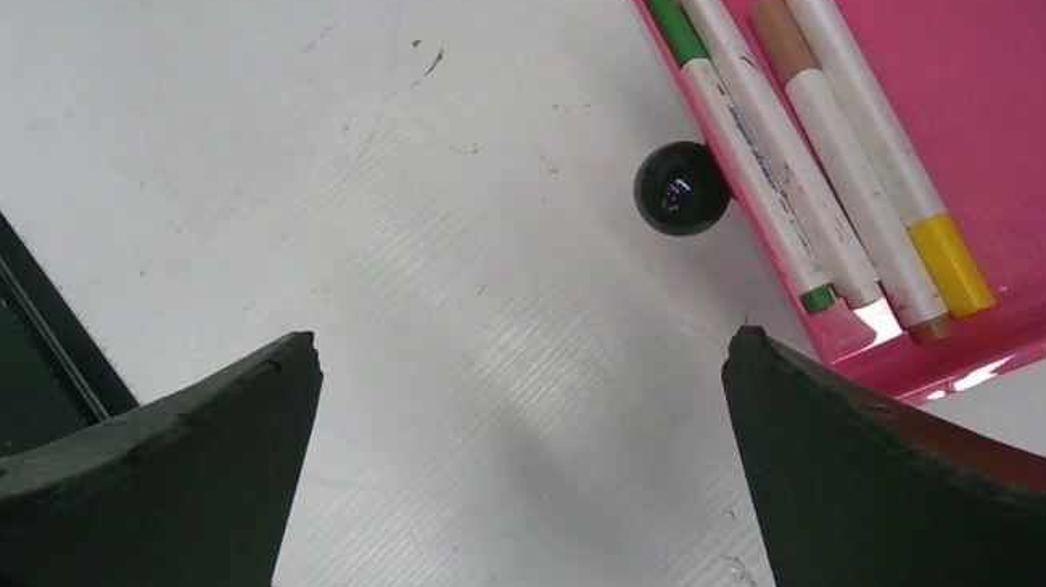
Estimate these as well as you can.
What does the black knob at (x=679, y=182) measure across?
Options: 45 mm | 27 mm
27 mm
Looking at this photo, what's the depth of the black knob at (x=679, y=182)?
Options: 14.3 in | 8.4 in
8.4 in
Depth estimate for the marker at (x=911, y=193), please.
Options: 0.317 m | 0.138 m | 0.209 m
0.209 m
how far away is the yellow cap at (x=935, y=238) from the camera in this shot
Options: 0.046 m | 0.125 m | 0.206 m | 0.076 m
0.206 m
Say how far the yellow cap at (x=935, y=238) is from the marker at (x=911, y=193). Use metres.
0.015 m
